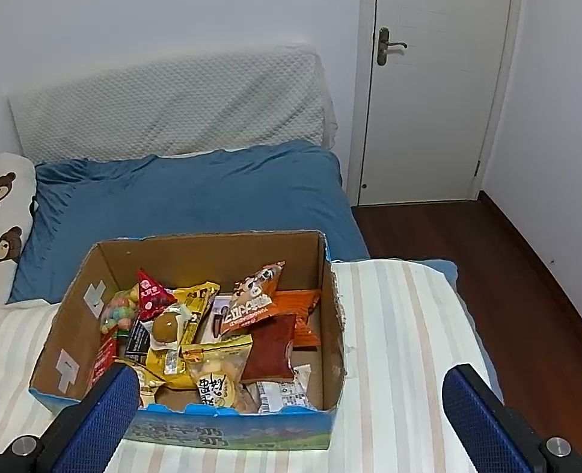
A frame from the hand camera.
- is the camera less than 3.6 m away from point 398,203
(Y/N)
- Y
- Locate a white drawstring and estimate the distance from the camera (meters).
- No white drawstring in view
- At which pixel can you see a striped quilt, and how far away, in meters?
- 389,345, 0.50 m
